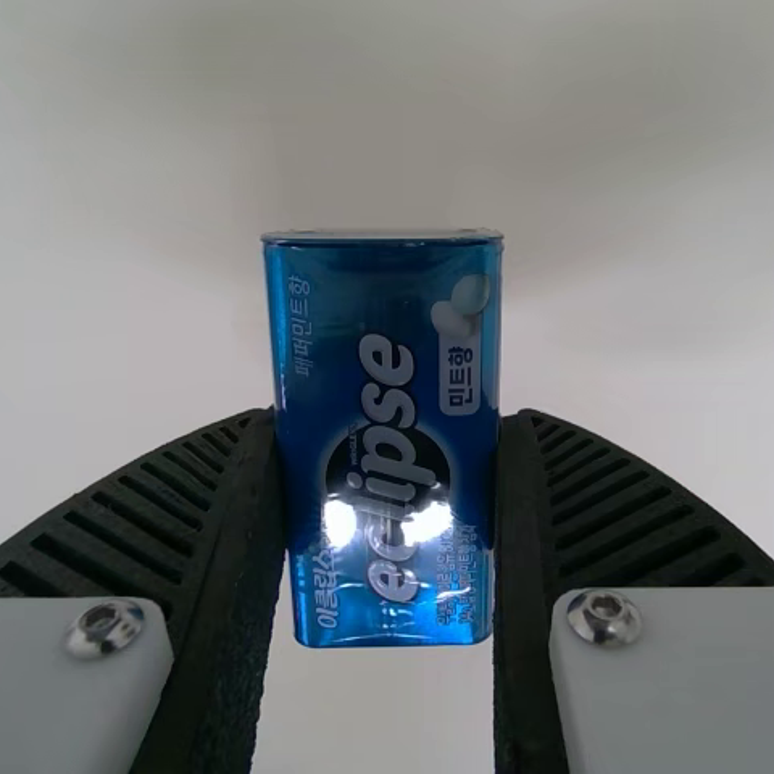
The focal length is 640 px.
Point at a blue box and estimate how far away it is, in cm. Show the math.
Position in the image: (384, 321)
Edge pixels: (278, 439), (497, 437)
Span in pixels = sqrt((497 - 278)^2 + (439 - 437)^2) = 219 px
Physical span: about 3.7 cm
Distance = focal length * physical span / span in pixels = 640 * 3.7 / 219 = 10.8 cm
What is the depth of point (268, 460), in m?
0.103
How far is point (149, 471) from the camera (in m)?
0.097
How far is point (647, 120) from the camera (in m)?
0.163
